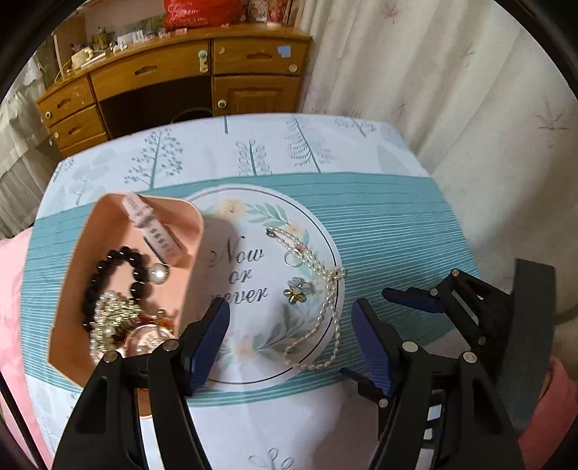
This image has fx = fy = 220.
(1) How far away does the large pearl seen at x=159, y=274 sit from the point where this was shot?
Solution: approximately 17.6 cm
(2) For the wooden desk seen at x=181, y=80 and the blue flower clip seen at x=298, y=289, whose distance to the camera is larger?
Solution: the wooden desk
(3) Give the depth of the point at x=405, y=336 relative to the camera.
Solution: approximately 19.0 cm
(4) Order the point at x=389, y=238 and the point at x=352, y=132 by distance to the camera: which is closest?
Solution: the point at x=389, y=238
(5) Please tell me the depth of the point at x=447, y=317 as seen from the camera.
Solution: approximately 20.4 cm
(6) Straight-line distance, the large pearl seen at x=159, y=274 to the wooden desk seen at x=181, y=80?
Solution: approximately 78.9 cm
